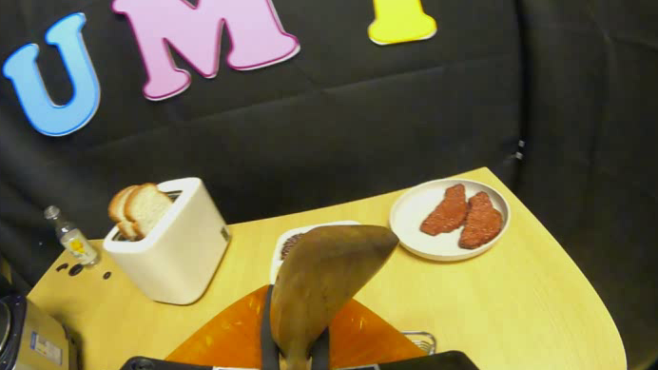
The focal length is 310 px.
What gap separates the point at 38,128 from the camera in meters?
0.512

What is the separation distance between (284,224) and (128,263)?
311 millimetres

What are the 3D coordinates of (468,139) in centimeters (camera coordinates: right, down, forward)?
(36.3, -12.2, 72.2)

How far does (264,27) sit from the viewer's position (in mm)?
523

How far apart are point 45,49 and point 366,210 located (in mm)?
875

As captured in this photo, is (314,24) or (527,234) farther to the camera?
(314,24)

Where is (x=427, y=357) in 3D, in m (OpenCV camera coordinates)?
(0.030, 0.057, 0.073)

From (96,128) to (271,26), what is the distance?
19.50 inches

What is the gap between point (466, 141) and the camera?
0.724 meters

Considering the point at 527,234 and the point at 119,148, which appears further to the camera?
the point at 119,148

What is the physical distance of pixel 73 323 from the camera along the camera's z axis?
385 millimetres

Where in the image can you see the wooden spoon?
[319, 282]

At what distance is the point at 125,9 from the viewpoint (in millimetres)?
437

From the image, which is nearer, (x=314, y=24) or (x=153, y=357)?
(x=153, y=357)

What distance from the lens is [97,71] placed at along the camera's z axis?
1.619 feet

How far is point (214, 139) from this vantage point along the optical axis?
2.056 feet

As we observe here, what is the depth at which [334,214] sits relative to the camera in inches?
23.40

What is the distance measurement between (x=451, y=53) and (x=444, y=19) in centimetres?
9.2
